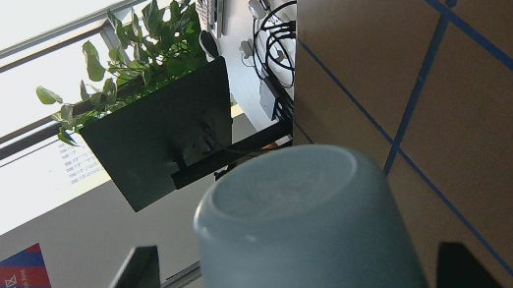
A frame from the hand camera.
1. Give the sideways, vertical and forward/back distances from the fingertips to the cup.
0.0 inches right / 0.9 inches up / 1.6 inches back
